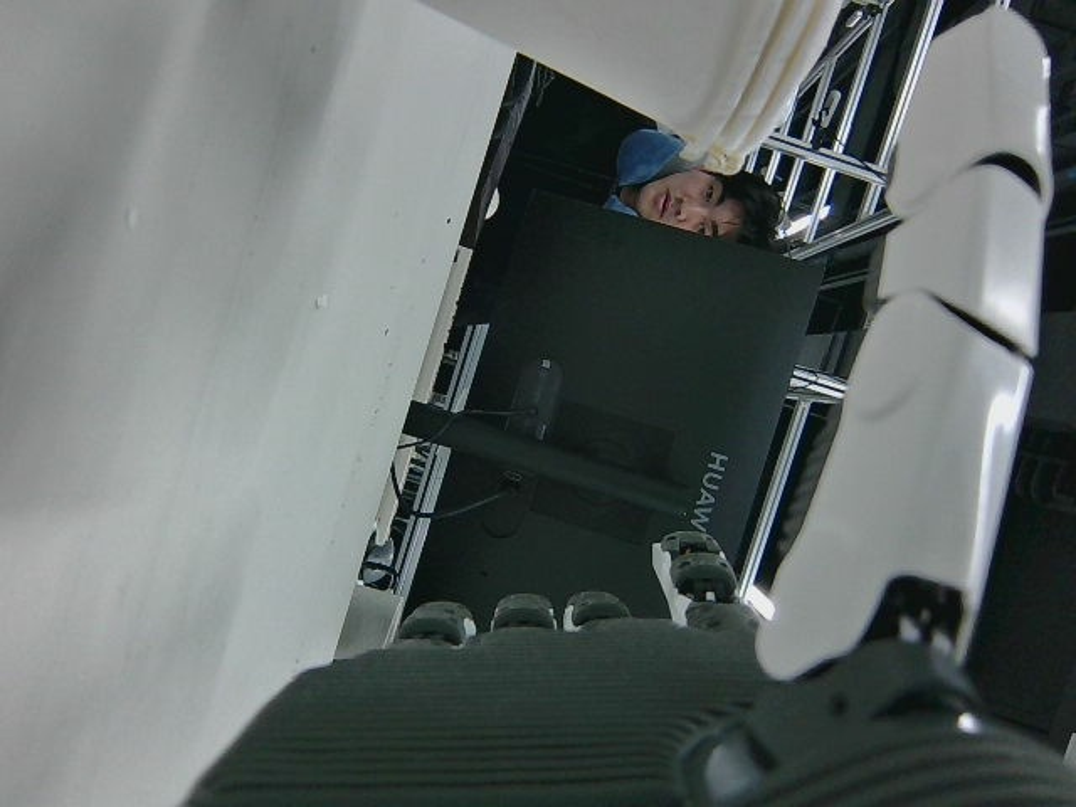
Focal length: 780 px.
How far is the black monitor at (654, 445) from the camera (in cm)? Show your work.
Actual size ≈ 31.1 cm
Opposite edges: (471, 393), (759, 475)
Apparent size = sqrt((759 - 471)^2 + (475 - 393)^2) = 299 px
Depth = focal length * actual size / apparent size = 780 * 31.1 / 299 = 81.1 cm
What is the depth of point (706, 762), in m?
0.080
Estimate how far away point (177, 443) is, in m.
0.204
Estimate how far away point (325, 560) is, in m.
0.445
